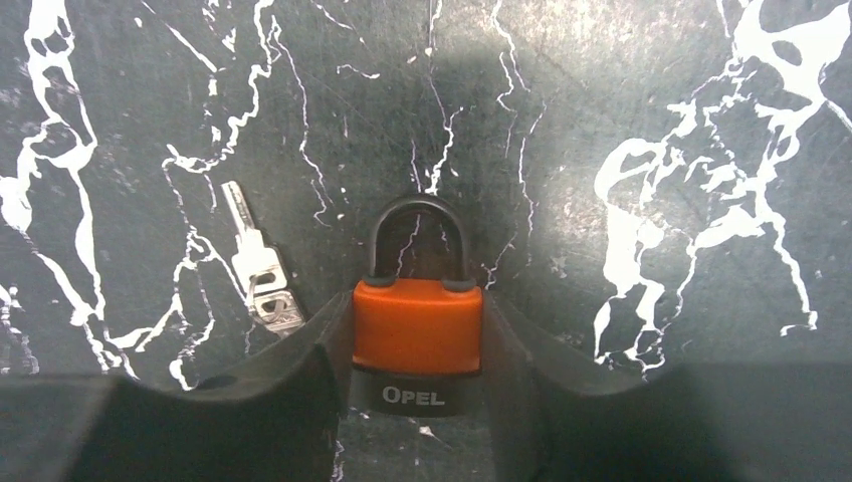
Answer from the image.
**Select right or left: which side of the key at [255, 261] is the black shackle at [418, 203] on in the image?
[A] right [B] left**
[A]

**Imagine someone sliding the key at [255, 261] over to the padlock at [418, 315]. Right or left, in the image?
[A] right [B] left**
[A]

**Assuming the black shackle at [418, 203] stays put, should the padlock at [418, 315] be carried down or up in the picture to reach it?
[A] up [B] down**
[A]

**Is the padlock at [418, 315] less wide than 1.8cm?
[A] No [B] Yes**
[A]

